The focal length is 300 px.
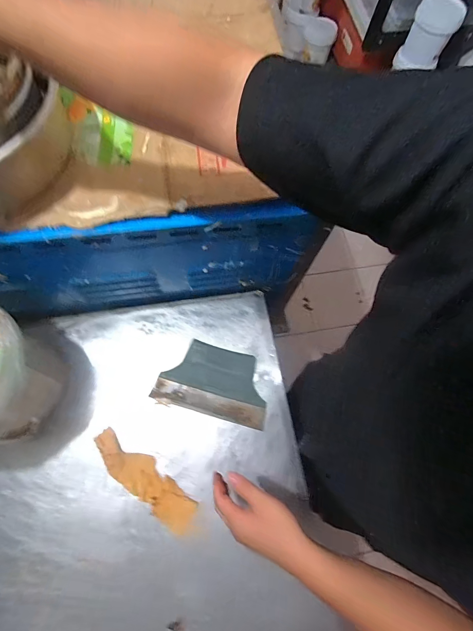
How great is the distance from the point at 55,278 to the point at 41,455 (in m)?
0.295

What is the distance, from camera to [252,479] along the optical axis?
505 millimetres

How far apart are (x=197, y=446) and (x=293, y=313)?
1.101 metres

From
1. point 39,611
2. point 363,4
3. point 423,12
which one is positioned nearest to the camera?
point 39,611

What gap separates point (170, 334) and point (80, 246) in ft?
0.778

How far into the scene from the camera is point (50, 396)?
1.546ft

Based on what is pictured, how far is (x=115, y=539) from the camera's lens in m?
0.468

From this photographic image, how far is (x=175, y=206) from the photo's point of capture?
40.0cm

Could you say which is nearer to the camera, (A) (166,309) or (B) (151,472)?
(B) (151,472)

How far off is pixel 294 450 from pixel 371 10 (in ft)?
8.454

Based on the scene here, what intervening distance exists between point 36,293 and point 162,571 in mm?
486

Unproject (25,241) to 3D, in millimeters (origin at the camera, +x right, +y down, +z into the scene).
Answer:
(-271, -95, 386)

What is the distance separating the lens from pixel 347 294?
1538 mm

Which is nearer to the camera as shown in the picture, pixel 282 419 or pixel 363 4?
pixel 282 419

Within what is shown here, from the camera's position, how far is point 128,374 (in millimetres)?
557

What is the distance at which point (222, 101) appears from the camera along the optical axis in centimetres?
24.1

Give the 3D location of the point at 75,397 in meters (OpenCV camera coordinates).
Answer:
(-0.289, 0.147, 0.541)

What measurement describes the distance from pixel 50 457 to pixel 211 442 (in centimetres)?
26.7

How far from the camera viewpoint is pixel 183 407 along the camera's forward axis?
1.776 feet

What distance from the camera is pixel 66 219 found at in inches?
15.27

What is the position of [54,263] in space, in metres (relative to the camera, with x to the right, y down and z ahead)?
(-0.270, -0.078, 0.446)

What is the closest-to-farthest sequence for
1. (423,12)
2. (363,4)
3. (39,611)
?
(39,611), (423,12), (363,4)

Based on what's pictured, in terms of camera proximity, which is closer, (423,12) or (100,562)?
(100,562)
